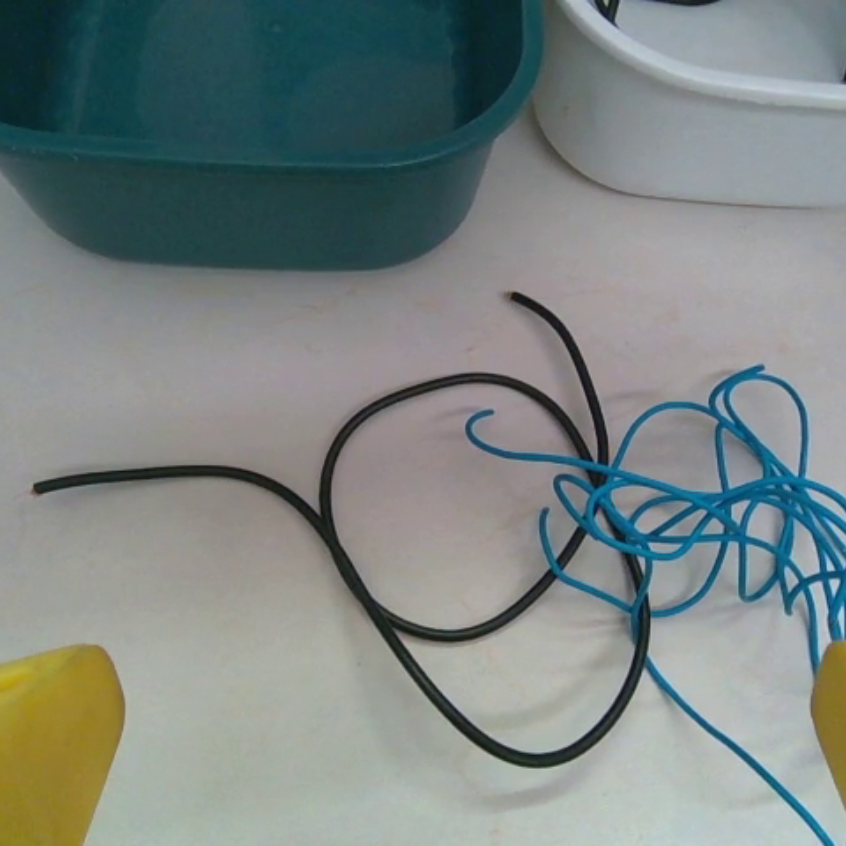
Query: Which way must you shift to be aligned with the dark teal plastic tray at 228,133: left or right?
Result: left
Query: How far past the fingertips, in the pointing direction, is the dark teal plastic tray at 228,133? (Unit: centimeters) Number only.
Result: 18.8
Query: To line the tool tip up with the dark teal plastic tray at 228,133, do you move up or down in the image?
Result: up
